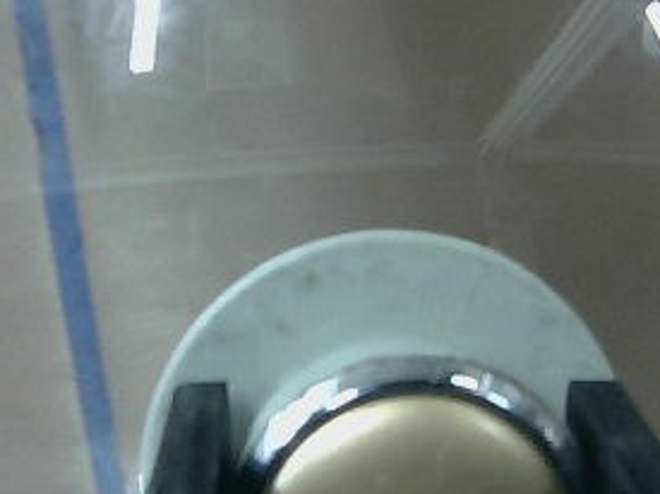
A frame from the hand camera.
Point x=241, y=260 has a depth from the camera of 34.5 centimeters.
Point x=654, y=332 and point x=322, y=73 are 12.9 centimeters apart.
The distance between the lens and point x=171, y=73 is 32.4 centimeters.
